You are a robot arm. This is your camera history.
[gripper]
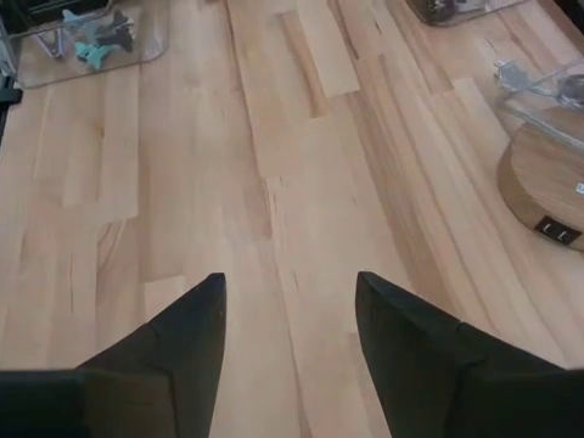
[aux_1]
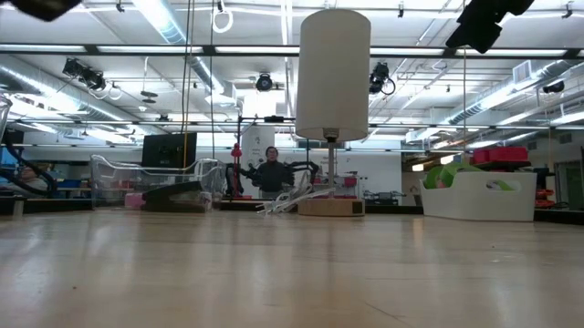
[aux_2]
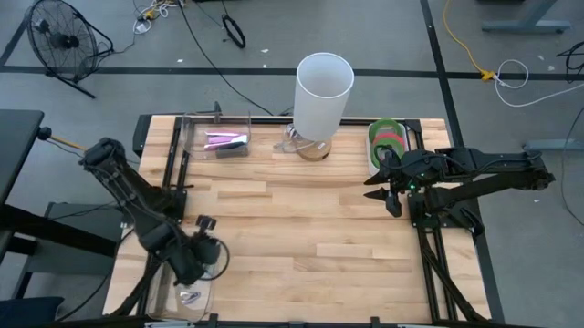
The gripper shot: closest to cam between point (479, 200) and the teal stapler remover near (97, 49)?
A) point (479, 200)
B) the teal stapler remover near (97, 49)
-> A
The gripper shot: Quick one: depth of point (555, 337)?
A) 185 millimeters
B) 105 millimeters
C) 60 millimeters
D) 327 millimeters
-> D
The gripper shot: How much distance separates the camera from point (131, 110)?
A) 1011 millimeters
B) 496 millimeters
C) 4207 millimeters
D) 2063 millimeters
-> B
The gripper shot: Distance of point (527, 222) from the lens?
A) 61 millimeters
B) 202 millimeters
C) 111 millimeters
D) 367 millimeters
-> D
